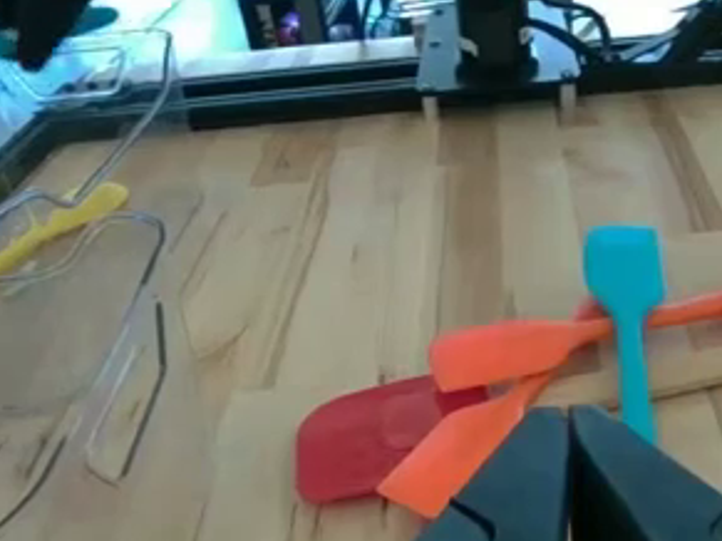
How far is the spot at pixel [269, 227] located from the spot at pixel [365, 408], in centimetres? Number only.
20.2

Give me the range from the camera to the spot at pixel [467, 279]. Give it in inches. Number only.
17.2

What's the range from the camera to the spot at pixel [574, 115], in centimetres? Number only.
59.5

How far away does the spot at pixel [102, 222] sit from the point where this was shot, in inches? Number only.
22.3

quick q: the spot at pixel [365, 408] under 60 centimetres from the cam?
yes

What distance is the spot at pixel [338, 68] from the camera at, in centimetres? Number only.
69.8

